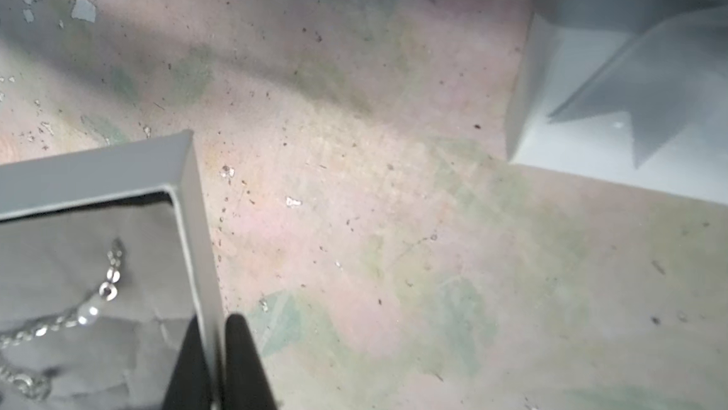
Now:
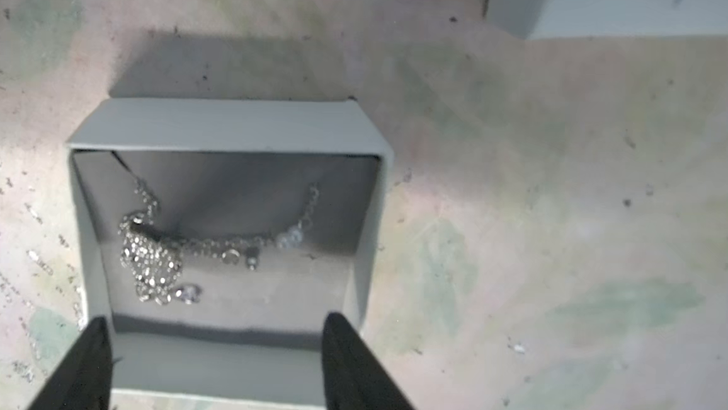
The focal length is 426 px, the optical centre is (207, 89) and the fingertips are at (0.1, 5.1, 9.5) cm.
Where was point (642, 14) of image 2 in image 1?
[611, 167]
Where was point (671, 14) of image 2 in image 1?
[636, 172]
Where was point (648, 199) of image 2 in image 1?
[681, 324]
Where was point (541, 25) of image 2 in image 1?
[519, 155]
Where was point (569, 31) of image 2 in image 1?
[545, 165]
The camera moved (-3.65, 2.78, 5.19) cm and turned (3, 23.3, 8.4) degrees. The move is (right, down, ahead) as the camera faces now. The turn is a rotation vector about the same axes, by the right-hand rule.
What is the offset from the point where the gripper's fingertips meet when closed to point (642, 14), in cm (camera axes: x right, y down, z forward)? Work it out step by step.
Match in image 1: (611, 167)
Lens distortion: small
With the camera's turn undone = (611, 167) rotated by (-3, -23.3, -8.4) degrees = (372, 134)
Shift in x = 372 - 642 = -270 px
Pixels from centre = 372 - 207 = 165 px
Depth = (focal length · move right - pixels from centre · move ahead) / shift = (426 · (-3.65) - 165 · 5.19) / (-270) = (-1554.9 - 856.35) / (-270) = -2411.25 / (-270) = 8.9 cm
Right of the camera = (x - centre x) · depth / focal length = (642 - 207) · 8.9 / 426 = 9.1 cm
Down from the camera = (y - centre y) · depth / focal length = (14 - 89) · 8.9 / 426 = -1.6 cm
Offset = (right, down, depth) - fingertips = (9.1, -1.6, 8.9) - (0.1, 5.1, 9.5) = (9.0, -6.7, -0.6) cm
Between the fingers? no
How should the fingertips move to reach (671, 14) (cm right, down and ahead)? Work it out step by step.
Match in image 1: (636, 172)
Lens distortion: small
With the camera's turn undone = (636, 172) rotated by (-3, -23.3, -8.4) degrees = (387, 134)
Shift in x = 387 - 671 = -284 px
Pixels from centre = 387 - 207 = 180 px
Depth = (focal length · move right - pixels from centre · move ahead) / shift = (426 · (-3.65) - 180 · 5.19) / (-284) = (-1554.9 - 934.2) / (-284) = -2489.1 / (-284) = 8.8 cm
Right of the camera = (x - centre x) · depth / focal length = (671 - 207) · 8.8 / 426 = 9.6 cm
Down from the camera = (y - centre y) · depth / focal length = (14 - 89) · 8.8 / 426 = -1.5 cm
Offset = (right, down, depth) - fingertips = (9.6, -1.5, 8.8) - (0.1, 5.1, 9.5) = (9.5, -6.6, -0.7) cm
Between the fingers? no
